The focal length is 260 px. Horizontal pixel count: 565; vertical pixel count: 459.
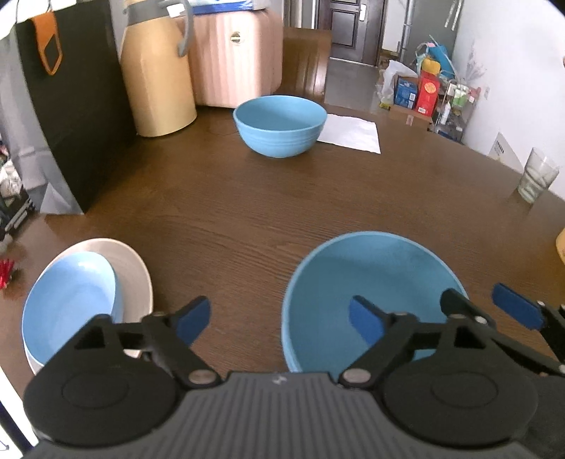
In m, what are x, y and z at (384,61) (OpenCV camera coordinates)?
(1.718, -2.862, 3.422)

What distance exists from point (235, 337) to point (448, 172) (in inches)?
19.02

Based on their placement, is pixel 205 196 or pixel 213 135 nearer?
pixel 205 196

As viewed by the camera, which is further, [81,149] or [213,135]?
[213,135]

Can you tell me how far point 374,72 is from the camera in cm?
356.8

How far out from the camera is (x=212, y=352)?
0.233m

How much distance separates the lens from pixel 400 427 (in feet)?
0.129

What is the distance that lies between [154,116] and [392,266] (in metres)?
0.513

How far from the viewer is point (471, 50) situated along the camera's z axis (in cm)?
140.8

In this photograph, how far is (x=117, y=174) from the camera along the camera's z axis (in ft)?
1.362

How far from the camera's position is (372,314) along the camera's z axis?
110 mm

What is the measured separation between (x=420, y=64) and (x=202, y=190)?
2.679 metres

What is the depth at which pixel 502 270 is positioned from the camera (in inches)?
11.47

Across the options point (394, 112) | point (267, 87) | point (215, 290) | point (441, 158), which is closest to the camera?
point (215, 290)

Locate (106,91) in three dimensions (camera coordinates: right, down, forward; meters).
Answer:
(-0.324, -0.265, 0.354)

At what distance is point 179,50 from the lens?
0.386 m

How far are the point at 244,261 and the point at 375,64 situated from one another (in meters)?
4.965

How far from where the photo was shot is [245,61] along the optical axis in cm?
44.9

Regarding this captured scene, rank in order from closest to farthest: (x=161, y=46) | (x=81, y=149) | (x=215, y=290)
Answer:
(x=215, y=290) → (x=81, y=149) → (x=161, y=46)

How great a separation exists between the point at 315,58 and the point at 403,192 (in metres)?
0.537

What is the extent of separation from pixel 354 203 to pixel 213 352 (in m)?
0.272

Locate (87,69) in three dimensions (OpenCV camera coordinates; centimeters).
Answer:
(-32.1, -27.5, 28.0)

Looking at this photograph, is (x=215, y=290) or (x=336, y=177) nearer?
(x=215, y=290)
